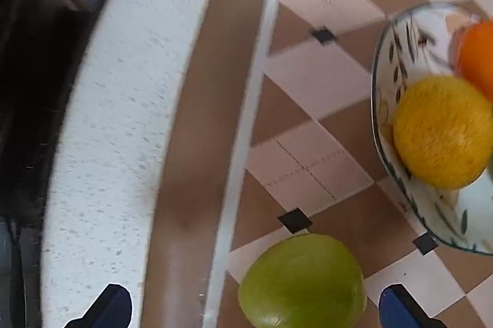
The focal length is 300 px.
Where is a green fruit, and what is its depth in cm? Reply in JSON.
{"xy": [302, 293], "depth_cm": 12.1}
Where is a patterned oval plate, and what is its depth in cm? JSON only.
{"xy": [474, 217], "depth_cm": 15.0}
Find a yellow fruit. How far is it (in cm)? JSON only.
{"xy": [444, 124], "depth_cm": 10.7}
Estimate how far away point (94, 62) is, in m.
0.18
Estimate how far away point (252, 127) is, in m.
0.17
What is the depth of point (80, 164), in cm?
18.0
